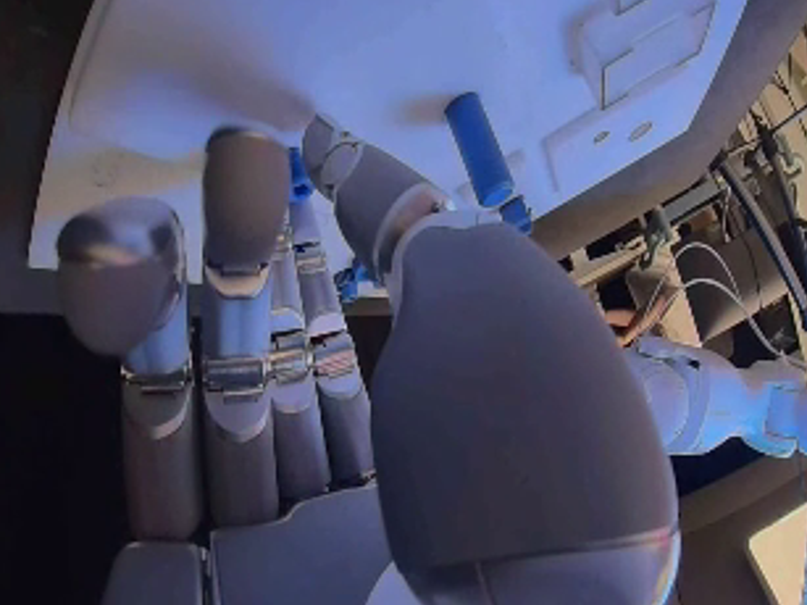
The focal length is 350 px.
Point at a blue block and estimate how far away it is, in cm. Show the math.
Location: (484, 161)
Opposite edges: (460, 99), (501, 204)
Size in the image = sqrt((501 - 460)**2 + (204 - 99)**2) = 113 px
True size ~ 4.4 cm
Depth = focal length * true size / size in the image = 350 * 4.4 / 113 = 13.6 cm
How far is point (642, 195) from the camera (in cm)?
47.9
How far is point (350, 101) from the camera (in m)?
0.135
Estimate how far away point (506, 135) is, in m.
0.196
